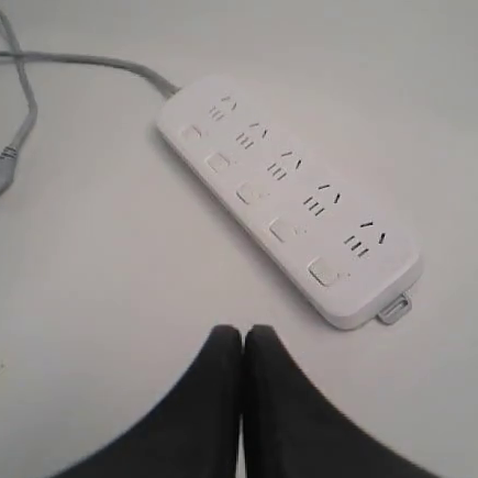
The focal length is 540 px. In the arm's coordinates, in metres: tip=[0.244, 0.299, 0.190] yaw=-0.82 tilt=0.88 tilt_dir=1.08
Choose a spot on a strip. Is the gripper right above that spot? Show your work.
Strip: pixel (286, 198)
Where the gripper would land: (365, 464)
Offset right in the image: about -0.032 m
Offset up in the image: about 0.159 m
Image right, in the arm's axes = (cos(yaw), sin(yaw)) = (cos(-0.82), sin(-0.82)) = (0.682, -0.731)
Image up, in the arm's axes = (-sin(yaw), cos(yaw)) = (0.731, 0.682)
Move = offset right * image right + offset up * image up = -0.032 * (0.682, -0.731) + 0.159 * (0.731, 0.682) = (0.094, 0.132) m
Goal = tip + move = (0.244, 0.299) + (0.094, 0.132) = (0.338, 0.431) m
Distance to move = sqrt(0.094^2 + 0.132^2) = 0.162 m
Lined up (within 0.02 m)? 0.162 >= 0.02, so no
